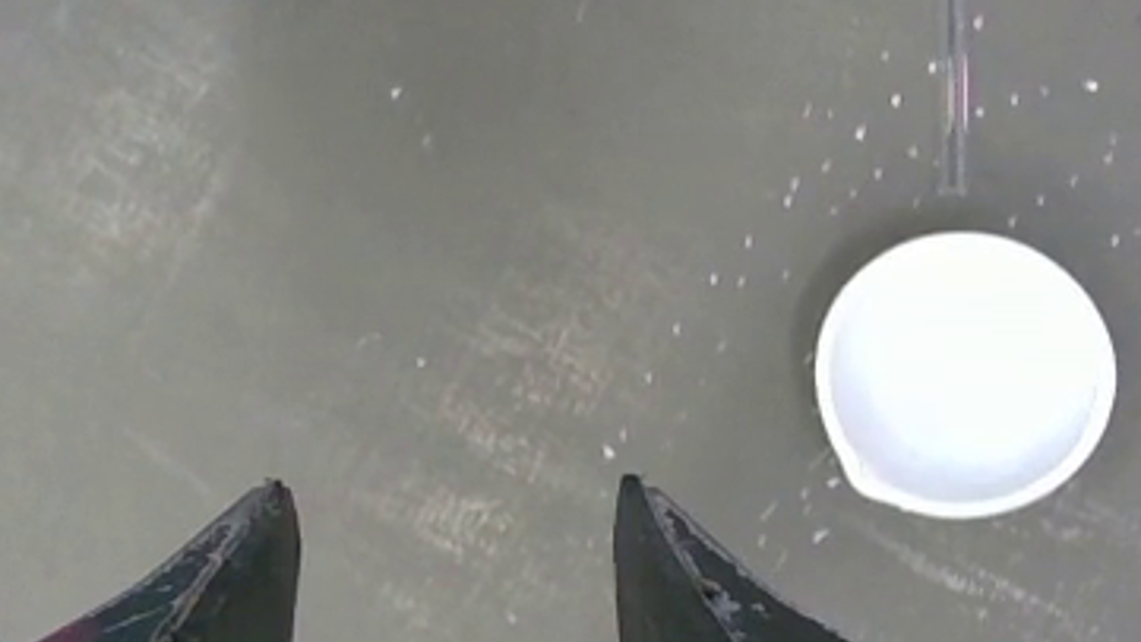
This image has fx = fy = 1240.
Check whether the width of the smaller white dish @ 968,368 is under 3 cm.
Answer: no
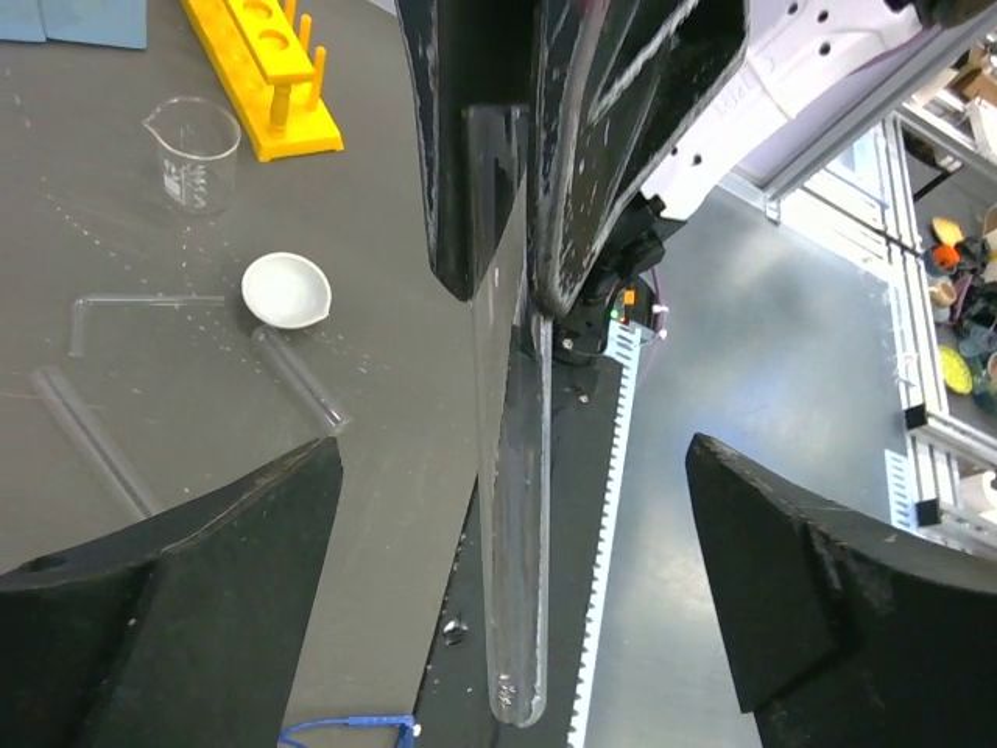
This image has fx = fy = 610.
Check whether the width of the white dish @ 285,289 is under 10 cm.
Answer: yes
